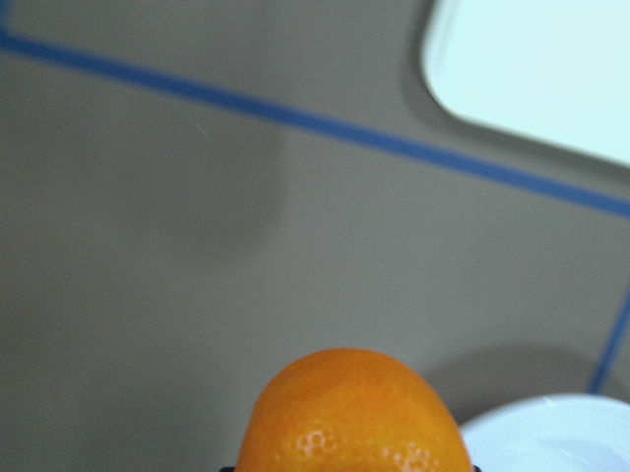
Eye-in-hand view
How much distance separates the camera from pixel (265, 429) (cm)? About 12.5cm.
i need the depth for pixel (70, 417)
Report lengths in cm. About 26.4cm.
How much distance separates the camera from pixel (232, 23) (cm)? About 23.8cm.
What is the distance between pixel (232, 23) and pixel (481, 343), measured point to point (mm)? About 237mm.
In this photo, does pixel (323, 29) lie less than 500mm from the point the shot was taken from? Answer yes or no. Yes.
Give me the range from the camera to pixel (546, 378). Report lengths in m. About 0.298m.
